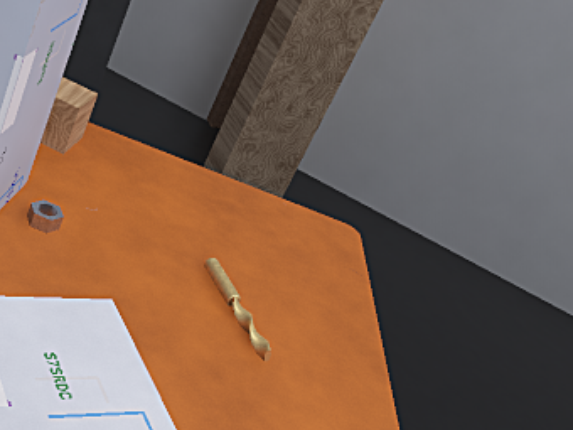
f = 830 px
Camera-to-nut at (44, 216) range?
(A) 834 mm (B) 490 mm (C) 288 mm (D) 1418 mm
B
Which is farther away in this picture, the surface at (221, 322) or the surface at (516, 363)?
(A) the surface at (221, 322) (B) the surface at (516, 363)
B
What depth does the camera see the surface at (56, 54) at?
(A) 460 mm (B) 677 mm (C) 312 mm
A
